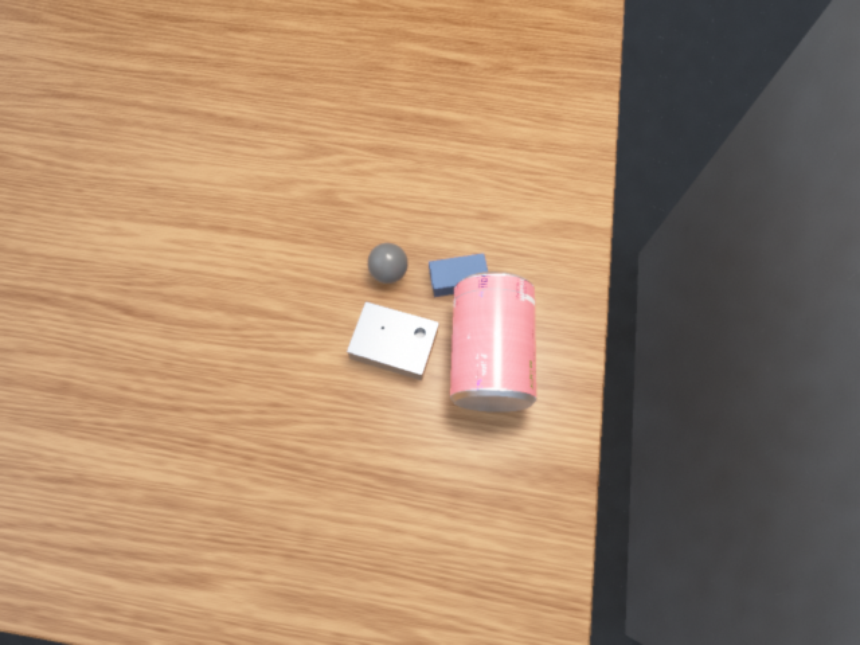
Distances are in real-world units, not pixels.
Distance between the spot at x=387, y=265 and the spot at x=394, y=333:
6.5cm
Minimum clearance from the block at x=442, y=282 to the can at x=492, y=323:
0.8cm
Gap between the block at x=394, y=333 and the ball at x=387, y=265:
2.6cm
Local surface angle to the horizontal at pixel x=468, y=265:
0°
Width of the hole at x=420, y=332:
1.2cm
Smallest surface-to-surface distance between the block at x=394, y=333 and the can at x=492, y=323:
1.5cm
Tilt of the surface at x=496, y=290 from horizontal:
3°
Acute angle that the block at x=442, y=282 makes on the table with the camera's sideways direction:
10°
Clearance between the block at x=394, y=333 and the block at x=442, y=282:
3.3cm
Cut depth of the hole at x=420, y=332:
1.7cm
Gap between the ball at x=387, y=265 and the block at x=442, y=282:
2.0cm
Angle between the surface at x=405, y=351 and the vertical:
90°
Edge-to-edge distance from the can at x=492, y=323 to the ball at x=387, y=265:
5.4cm
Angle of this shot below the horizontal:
70°
